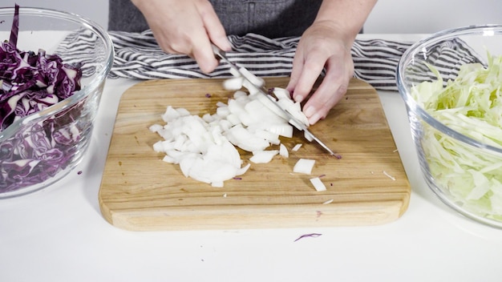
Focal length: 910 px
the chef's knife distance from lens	108.8 cm
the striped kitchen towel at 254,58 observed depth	120.1 cm
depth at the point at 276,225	97.8 cm
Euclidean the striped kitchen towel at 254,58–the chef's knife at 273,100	13.0 cm
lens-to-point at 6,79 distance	101.4 cm
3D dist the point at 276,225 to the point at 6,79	34.0 cm
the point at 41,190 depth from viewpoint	102.5 cm
